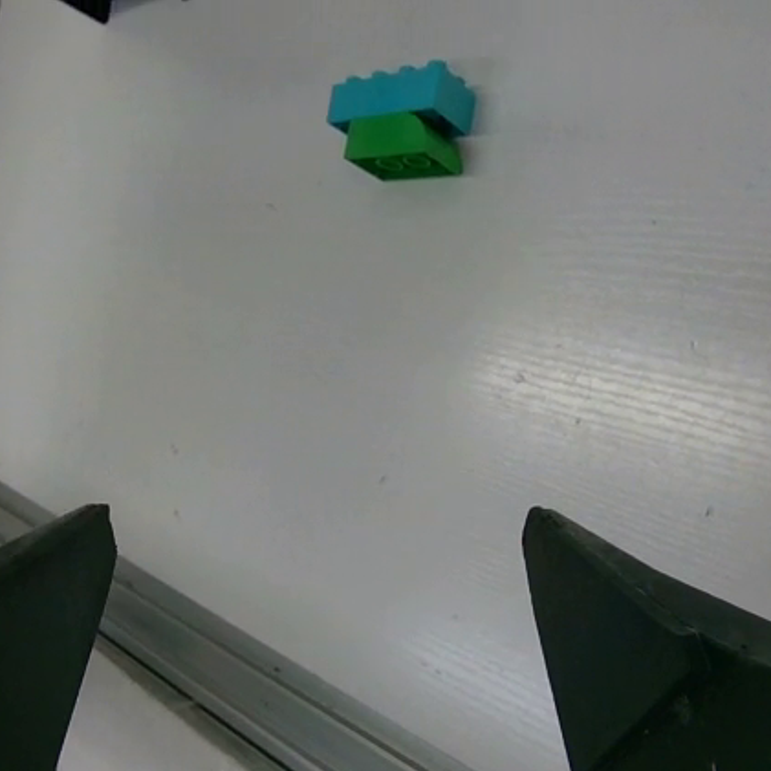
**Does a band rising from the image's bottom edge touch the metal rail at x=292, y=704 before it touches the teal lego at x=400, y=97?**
yes

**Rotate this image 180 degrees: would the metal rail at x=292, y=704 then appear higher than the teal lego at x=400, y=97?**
yes

